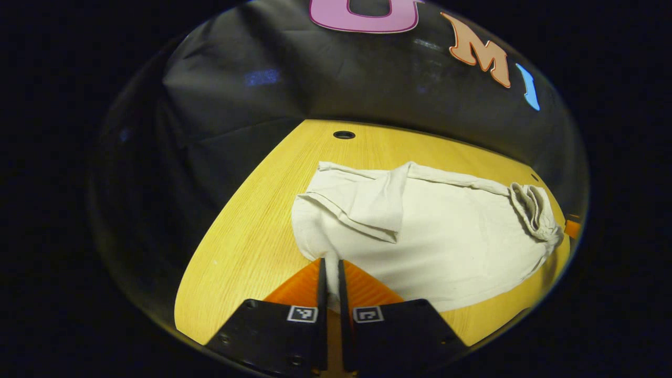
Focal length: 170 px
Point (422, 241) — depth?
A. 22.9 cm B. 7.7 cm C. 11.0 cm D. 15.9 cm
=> D. 15.9 cm
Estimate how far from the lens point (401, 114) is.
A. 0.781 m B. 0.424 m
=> B. 0.424 m
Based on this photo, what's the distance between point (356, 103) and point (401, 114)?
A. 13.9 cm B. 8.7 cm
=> A. 13.9 cm
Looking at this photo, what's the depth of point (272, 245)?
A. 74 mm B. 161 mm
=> B. 161 mm
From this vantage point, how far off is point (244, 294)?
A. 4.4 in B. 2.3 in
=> A. 4.4 in
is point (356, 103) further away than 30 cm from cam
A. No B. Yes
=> B. Yes
